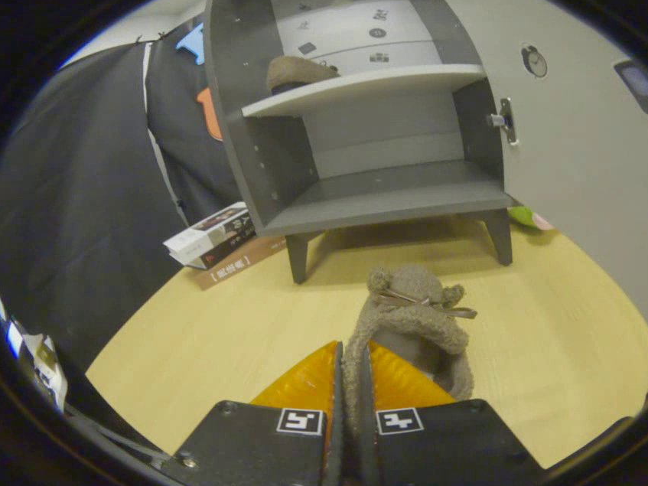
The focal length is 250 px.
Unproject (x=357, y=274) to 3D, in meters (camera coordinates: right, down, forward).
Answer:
(0.055, 0.060, 0.404)

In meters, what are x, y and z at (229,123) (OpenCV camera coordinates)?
(-0.133, -0.185, 0.280)

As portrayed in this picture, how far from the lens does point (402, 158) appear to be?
51.2 cm

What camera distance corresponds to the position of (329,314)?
33.3 cm

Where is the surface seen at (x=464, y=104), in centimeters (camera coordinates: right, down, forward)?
(25.6, -30.6, 33.7)

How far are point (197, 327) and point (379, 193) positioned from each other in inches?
16.23

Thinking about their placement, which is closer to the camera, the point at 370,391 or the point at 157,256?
the point at 370,391

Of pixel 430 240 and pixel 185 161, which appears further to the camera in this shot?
pixel 185 161

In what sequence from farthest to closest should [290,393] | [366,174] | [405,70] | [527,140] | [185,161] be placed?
1. [185,161]
2. [366,174]
3. [405,70]
4. [527,140]
5. [290,393]

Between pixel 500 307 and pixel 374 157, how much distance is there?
44.2cm

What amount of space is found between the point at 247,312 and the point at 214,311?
0.274ft

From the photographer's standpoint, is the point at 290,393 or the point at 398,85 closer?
the point at 290,393

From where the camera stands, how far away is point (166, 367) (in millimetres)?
285

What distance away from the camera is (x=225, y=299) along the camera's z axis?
44.3 cm

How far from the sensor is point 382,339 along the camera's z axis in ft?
0.497

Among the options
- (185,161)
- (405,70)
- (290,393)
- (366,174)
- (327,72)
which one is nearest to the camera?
(290,393)

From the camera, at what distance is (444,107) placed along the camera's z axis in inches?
16.08

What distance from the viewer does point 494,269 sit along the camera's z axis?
305 millimetres

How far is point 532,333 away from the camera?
0.183 metres

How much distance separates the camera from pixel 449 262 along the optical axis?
357 mm

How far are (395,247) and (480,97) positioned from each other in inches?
13.52

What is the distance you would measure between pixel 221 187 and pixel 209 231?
1.329 feet

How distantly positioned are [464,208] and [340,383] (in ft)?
0.887
